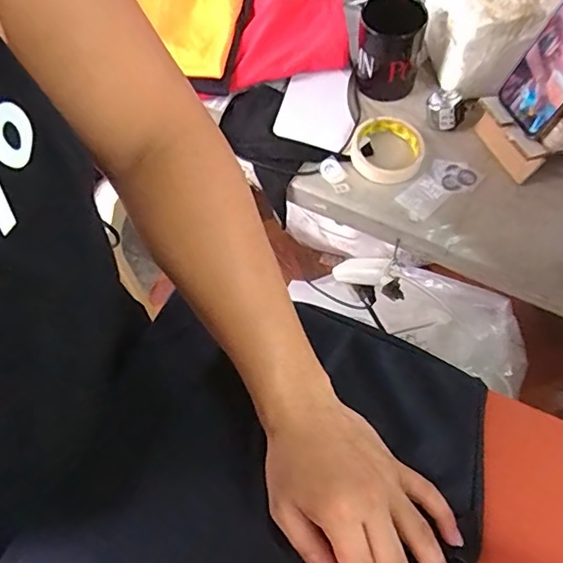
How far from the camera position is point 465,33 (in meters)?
0.650

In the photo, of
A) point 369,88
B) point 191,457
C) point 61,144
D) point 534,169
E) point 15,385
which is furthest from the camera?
point 369,88

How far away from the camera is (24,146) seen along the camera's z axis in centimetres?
23.4

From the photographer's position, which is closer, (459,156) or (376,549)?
(376,549)

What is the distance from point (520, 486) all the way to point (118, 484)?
0.296 meters

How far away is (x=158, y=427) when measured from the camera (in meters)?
0.387

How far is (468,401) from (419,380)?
0.135 feet

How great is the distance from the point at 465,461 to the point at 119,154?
31.8 cm

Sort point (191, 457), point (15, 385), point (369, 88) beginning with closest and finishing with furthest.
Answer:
point (15, 385)
point (191, 457)
point (369, 88)

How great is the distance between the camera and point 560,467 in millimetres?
365

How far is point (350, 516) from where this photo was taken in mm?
304

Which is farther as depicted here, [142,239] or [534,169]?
[534,169]

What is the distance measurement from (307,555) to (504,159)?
0.534m

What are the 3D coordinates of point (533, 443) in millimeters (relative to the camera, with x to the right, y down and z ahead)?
(191, 124, 373)

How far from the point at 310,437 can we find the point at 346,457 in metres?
0.028

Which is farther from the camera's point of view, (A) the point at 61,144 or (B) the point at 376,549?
(B) the point at 376,549

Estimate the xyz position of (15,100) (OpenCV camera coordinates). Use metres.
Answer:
(-0.108, -0.072, 0.227)

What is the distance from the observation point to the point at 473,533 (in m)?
0.335

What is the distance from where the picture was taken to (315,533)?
325 millimetres

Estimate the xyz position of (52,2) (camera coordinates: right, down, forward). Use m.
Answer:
(-0.102, -0.123, 0.252)

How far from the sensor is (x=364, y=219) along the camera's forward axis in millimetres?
659

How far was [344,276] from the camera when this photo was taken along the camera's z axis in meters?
0.762

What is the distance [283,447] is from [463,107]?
21.02 inches
